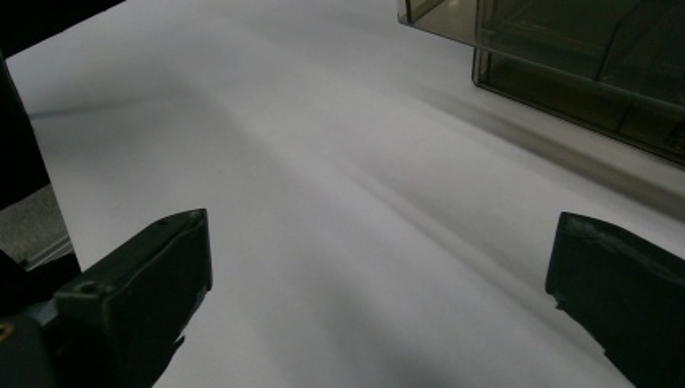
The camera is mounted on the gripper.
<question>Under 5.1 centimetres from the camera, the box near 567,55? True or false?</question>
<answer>False</answer>
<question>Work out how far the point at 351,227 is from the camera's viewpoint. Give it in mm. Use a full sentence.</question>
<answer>The point at 351,227 is at a depth of 179 millimetres.</answer>
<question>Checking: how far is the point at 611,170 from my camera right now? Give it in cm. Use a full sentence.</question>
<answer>The point at 611,170 sits 16.3 centimetres from the camera.</answer>
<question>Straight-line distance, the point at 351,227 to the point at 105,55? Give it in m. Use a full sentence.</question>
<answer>The point at 351,227 and the point at 105,55 are 0.376 metres apart.</answer>
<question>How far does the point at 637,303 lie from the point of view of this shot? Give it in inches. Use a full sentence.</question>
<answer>The camera is separated from the point at 637,303 by 2.6 inches.</answer>
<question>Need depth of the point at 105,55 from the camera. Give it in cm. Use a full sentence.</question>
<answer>The estimated depth of the point at 105,55 from the camera is 38.4 centimetres.</answer>
